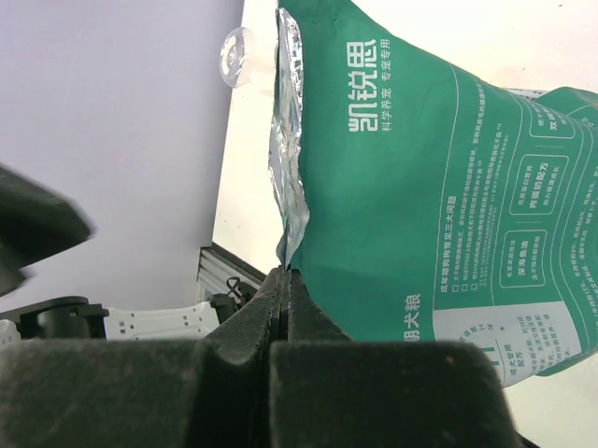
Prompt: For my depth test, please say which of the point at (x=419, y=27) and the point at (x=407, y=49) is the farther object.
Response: the point at (x=419, y=27)

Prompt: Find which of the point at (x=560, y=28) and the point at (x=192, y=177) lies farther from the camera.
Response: the point at (x=192, y=177)

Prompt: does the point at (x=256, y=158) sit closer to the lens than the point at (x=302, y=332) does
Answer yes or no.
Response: no

